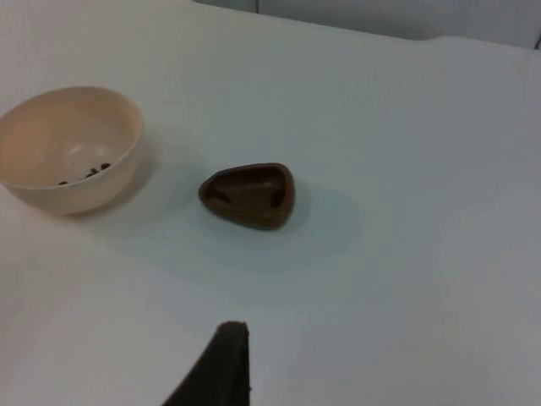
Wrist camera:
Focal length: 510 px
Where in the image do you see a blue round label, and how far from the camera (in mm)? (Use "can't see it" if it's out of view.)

can't see it

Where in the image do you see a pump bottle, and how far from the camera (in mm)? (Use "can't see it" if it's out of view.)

can't see it

